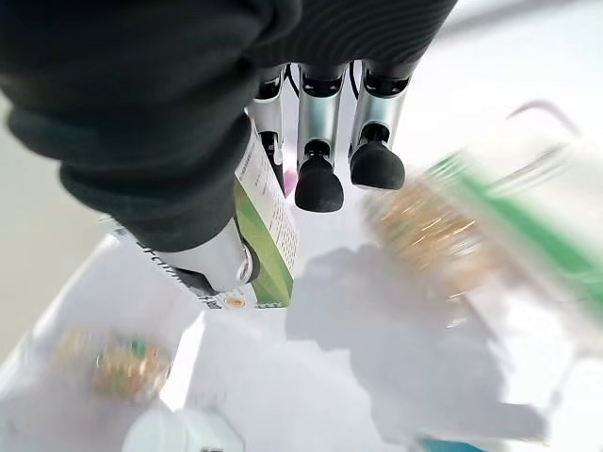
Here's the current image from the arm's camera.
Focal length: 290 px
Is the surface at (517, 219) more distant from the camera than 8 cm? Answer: yes
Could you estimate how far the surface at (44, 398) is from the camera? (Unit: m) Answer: The depth is 0.238 m.
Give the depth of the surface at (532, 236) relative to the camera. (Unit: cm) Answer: The camera is 17.7 cm from the surface at (532, 236).
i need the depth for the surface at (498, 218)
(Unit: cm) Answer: Looks like 19.3 cm.
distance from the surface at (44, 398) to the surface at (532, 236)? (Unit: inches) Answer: 15.2 in or so.
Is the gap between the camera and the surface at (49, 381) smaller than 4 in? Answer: no
